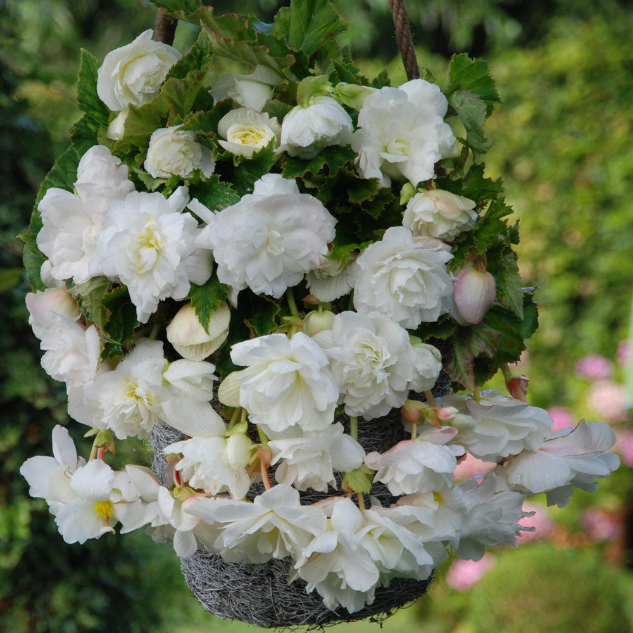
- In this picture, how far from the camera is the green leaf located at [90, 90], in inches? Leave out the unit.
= 39.7
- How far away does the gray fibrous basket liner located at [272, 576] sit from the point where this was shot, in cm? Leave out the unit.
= 99.1
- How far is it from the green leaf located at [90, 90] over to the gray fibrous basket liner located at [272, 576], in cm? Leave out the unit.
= 46.4
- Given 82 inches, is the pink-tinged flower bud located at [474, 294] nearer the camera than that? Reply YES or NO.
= YES
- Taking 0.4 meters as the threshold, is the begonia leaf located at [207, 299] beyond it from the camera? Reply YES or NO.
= YES
